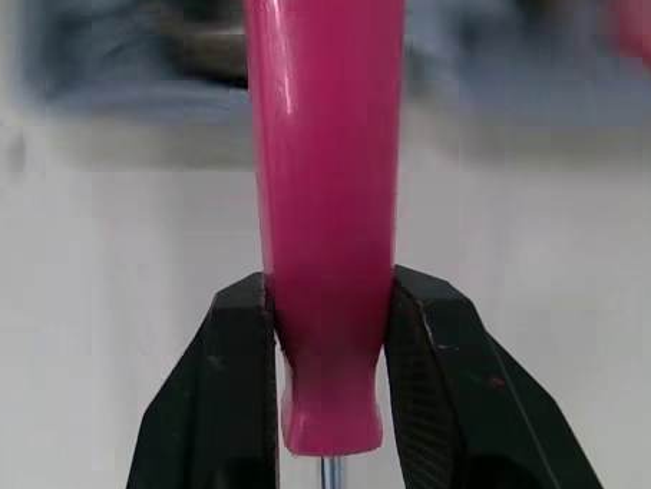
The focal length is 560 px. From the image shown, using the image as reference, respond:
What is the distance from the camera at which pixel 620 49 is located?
0.162m

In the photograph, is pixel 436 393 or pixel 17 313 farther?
pixel 17 313

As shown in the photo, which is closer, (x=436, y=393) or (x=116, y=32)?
(x=436, y=393)

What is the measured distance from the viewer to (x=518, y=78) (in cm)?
16.2

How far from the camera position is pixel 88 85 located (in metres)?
0.173

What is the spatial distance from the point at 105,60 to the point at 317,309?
5.06 inches

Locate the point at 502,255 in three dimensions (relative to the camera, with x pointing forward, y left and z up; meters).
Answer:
(0.176, -0.053, -0.003)

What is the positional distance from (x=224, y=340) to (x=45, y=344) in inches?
5.81

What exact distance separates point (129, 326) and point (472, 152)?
12.4 cm

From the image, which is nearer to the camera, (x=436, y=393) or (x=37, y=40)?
(x=436, y=393)

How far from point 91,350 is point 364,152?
147mm

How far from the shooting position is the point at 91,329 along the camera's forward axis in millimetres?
188

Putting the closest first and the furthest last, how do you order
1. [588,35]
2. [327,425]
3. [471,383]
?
[471,383] → [327,425] → [588,35]

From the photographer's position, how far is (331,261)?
0.085 meters

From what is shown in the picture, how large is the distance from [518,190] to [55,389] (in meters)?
0.168

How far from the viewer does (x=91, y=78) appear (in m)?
0.173

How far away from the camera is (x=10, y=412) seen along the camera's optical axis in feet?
0.632

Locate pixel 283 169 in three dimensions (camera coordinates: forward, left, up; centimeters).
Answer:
(8.2, 0.6, 1.1)

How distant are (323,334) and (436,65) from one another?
0.102m

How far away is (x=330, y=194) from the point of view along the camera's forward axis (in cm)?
8.2

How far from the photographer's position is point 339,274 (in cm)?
8.6

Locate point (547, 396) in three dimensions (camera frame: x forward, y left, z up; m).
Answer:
(0.067, -0.025, -0.018)

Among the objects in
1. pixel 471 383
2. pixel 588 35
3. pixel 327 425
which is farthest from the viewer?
pixel 588 35
